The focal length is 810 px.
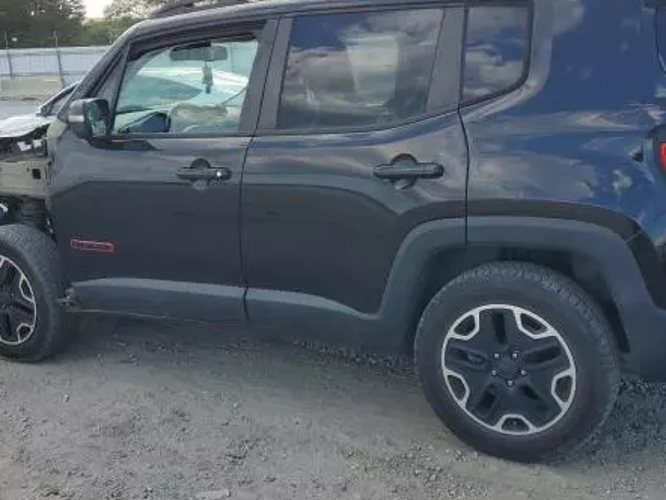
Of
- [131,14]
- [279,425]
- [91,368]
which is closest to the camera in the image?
[279,425]

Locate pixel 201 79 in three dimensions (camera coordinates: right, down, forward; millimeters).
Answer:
(-657, -853, 4046)

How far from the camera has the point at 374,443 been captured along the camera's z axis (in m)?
3.48

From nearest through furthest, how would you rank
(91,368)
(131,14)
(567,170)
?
(567,170) < (91,368) < (131,14)

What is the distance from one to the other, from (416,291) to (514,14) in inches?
45.7

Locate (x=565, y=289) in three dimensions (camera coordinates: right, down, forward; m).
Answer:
(0.87, 0.15, 3.03)

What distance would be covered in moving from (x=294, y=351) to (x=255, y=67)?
164 centimetres

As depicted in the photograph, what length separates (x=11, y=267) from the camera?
174 inches

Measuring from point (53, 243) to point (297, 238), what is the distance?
1.66m

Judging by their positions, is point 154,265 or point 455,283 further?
point 154,265

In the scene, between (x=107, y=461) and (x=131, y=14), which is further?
(x=131, y=14)

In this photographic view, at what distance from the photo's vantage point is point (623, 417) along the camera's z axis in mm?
3573

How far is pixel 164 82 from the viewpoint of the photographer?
4.12m

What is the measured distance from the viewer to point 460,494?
306 centimetres

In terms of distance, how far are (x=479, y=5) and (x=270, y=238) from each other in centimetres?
132

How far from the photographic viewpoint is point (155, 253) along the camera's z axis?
396 centimetres

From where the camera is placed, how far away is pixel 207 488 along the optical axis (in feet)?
10.5

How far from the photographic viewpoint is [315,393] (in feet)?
13.1

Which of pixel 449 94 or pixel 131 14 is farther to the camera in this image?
pixel 131 14

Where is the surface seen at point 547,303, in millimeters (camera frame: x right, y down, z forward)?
(802, 199, 3023)

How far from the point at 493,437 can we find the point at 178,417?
4.81 feet

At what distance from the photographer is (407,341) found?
345 cm

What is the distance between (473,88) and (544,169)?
444mm
